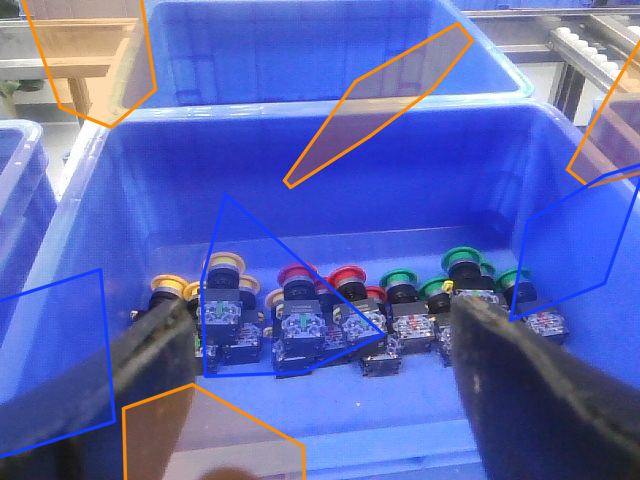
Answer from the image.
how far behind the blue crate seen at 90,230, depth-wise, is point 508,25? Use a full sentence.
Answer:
Point 508,25 sits deeper in the scene than the blue crate seen at 90,230, by 75.3 centimetres.
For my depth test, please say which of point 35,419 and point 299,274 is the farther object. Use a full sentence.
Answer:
Of point 35,419 and point 299,274, the more distant from the viewpoint is point 299,274.
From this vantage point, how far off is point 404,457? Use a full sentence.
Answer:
Seen from the camera, point 404,457 lies at a depth of 22.8 centimetres.
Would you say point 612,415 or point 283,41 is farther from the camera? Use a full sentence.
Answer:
Seen from the camera, of point 612,415 and point 283,41 the further one is point 283,41.
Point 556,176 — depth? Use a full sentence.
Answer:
Seen from the camera, point 556,176 lies at a depth of 45.6 centimetres.
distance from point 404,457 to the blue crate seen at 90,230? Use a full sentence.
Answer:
Point 404,457 and the blue crate seen at 90,230 sit about 27.1 centimetres from each other.
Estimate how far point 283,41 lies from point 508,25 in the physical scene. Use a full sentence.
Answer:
The straight-line distance between point 508,25 and point 283,41 is 64.2 centimetres.
